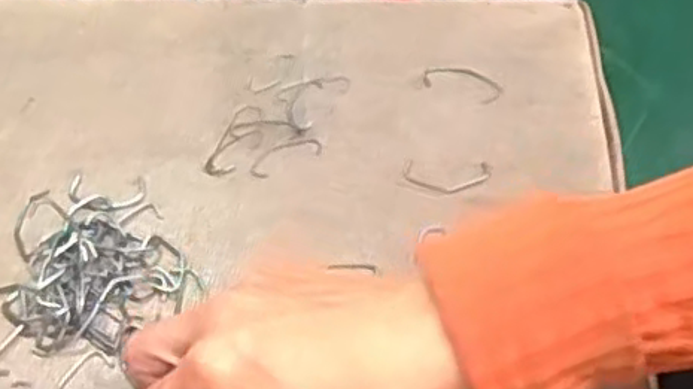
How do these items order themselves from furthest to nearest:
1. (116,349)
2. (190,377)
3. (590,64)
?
(590,64), (116,349), (190,377)

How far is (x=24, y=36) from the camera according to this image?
0.476 metres

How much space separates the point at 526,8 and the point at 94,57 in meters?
0.244

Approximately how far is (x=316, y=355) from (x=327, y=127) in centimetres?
19.0

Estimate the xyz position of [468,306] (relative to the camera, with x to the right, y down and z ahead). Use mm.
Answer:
(37, 34, 263)

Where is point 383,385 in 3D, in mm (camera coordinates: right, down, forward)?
(11, 59, 268)

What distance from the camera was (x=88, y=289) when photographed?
0.383 m

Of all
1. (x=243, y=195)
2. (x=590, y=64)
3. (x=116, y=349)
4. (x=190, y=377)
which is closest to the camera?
(x=190, y=377)

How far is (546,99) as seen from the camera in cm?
45.3

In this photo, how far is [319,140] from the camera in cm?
43.6

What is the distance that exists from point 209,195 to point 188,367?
0.148 metres

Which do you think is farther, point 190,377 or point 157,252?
point 157,252

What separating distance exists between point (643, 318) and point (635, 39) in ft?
5.083

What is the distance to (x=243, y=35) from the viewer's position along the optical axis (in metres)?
0.479

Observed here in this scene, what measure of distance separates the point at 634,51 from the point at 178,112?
143.1 centimetres

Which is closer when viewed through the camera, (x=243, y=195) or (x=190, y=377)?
(x=190, y=377)

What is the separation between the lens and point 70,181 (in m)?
0.421

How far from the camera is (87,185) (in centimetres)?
42.0

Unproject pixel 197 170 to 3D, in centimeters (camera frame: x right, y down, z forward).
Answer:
(-7.4, -1.2, 42.5)

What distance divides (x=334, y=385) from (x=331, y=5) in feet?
0.919

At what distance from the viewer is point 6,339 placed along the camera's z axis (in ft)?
1.220

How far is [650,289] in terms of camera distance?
0.267 metres

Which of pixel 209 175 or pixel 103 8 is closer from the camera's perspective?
pixel 209 175
